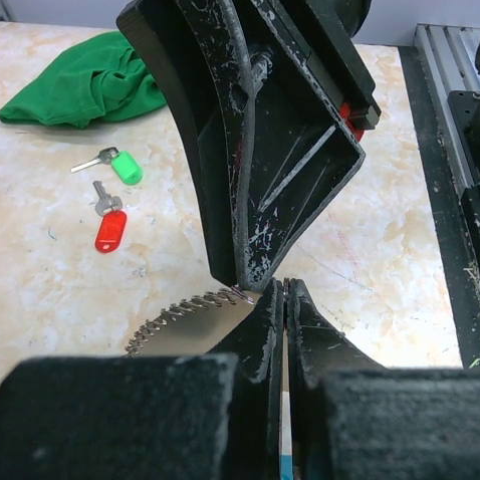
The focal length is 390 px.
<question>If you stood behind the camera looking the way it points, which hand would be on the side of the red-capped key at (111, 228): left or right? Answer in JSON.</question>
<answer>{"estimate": "left"}</answer>
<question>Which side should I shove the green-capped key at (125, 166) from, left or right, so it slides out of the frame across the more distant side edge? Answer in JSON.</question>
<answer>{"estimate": "left"}</answer>
